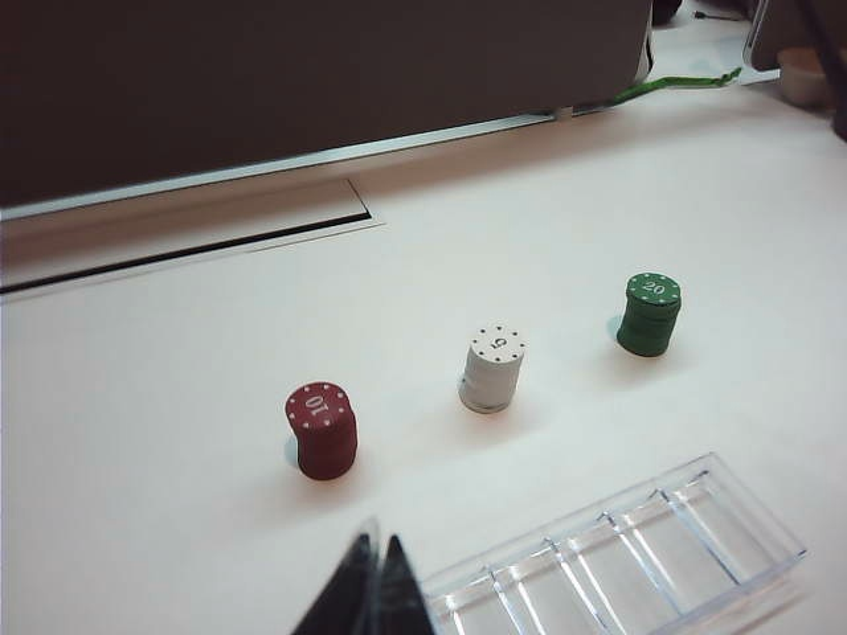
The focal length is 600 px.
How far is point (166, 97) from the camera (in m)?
0.59
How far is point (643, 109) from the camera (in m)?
0.84
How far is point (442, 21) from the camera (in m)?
0.65
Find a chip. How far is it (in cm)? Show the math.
Position in the image: (654, 287)
Edge pixels: (640, 355), (658, 275)
Size in pixels = √((658 - 640)² + (355 - 275)²) = 82 px
Physical size ≈ 6.4 cm
Distance = focal length × physical size / size in pixels = 600 × 6.4 / 82 = 46.8 cm
